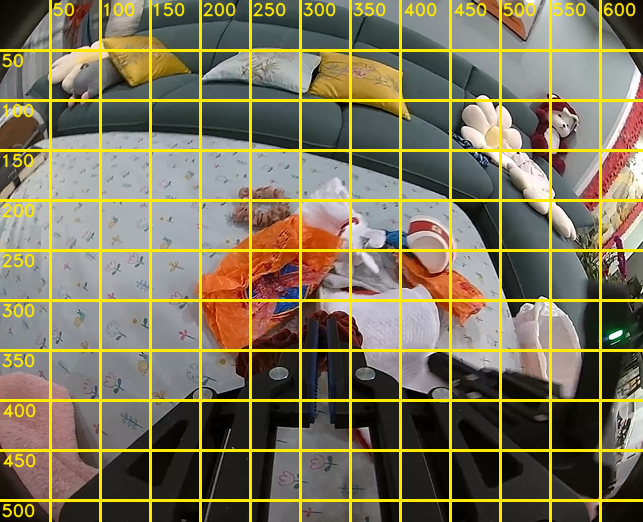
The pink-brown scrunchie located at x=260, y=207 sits 0.31 m from the camera.
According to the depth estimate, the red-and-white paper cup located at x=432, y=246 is 0.27 m from the camera.
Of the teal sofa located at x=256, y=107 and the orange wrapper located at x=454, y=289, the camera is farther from the teal sofa.
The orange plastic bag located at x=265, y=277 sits 0.24 m from the camera.
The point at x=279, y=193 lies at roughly 0.32 m from the camera.
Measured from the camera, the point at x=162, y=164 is 0.32 m away.
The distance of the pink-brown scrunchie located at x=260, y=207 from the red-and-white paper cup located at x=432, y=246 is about 0.22 m.
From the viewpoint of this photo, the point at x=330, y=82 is 0.82 m away.
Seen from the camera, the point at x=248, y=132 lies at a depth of 0.71 m.
